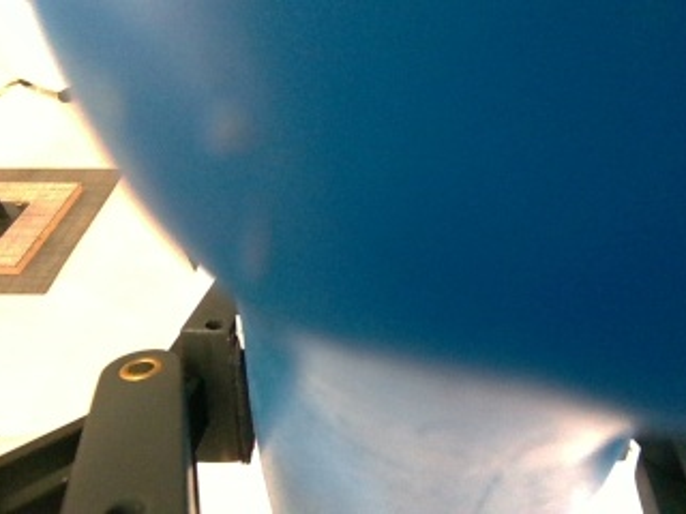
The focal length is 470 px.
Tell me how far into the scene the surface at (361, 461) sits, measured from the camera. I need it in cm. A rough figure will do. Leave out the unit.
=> 7
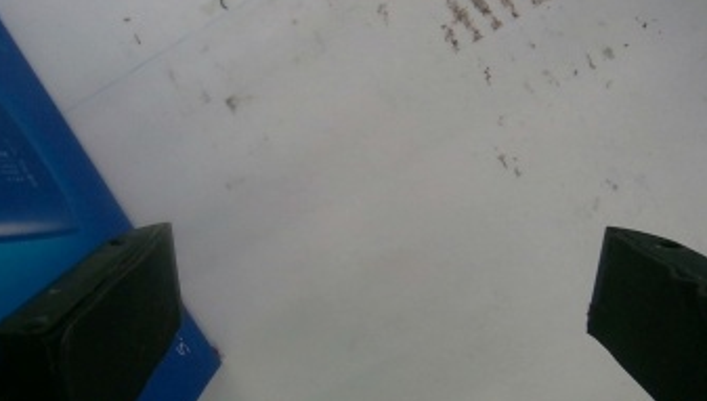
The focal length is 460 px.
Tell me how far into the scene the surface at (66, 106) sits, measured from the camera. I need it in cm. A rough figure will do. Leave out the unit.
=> 23
